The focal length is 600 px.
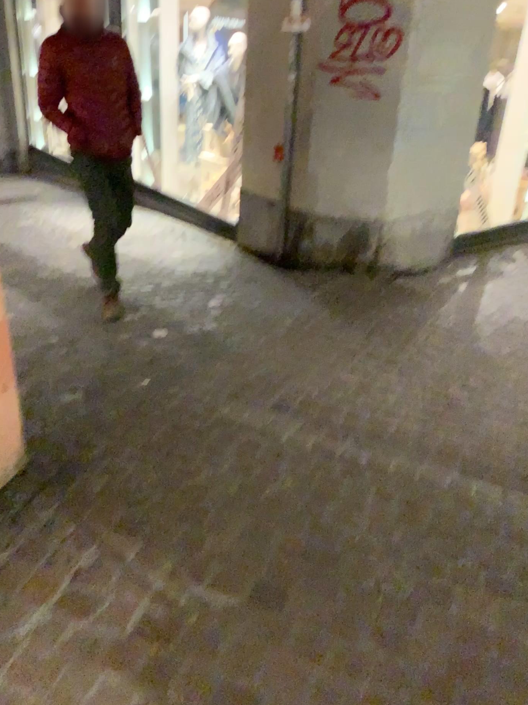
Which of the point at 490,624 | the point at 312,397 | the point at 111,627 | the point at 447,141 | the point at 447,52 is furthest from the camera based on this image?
the point at 447,141

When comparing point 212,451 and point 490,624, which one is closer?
point 490,624

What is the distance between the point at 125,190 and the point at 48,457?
2080 mm

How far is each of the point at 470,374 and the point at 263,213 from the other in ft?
7.98

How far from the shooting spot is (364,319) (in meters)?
3.75

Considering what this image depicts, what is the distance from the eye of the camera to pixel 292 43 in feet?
14.1

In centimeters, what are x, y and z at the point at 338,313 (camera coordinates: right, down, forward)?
(47, -24, 381)

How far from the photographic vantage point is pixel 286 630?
1568 mm

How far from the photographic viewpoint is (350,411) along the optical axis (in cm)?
269

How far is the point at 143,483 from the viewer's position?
2072 mm

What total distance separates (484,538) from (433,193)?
132 inches

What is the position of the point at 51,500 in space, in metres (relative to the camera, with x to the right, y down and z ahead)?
(-0.69, 0.48, 1.95)

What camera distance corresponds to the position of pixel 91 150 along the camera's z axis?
3.45m

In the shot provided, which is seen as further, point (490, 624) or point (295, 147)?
point (295, 147)

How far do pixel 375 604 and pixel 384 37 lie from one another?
3.62 m

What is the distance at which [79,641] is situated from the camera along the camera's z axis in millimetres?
1473

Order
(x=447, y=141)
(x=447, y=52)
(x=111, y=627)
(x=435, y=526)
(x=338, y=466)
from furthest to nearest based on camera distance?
(x=447, y=141)
(x=447, y=52)
(x=338, y=466)
(x=435, y=526)
(x=111, y=627)

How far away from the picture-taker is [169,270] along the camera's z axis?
4552 millimetres

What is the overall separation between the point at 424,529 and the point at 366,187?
300 cm

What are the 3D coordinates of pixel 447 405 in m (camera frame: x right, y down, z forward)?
(0.86, 0.25, 2.82)

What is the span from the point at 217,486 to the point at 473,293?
303cm

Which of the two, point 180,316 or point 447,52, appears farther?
point 447,52

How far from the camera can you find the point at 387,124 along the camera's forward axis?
4134 millimetres
